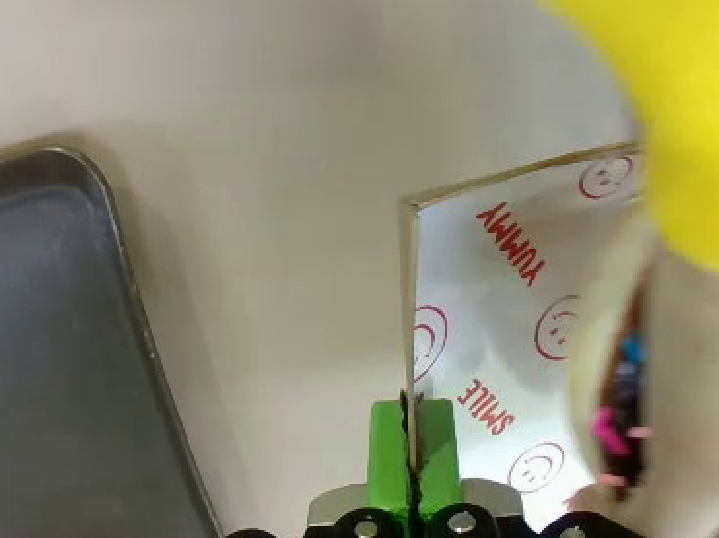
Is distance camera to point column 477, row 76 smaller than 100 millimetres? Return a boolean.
false
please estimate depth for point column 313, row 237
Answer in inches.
Depth: 13.6 inches.
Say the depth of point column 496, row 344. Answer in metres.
Point column 496, row 344 sits about 0.150 metres away.
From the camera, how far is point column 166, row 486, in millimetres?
Close to 375 millimetres.
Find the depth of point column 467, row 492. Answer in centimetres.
11.5 centimetres, roughly.
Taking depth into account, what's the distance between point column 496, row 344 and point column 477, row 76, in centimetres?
About 21.2 centimetres, straight-line.
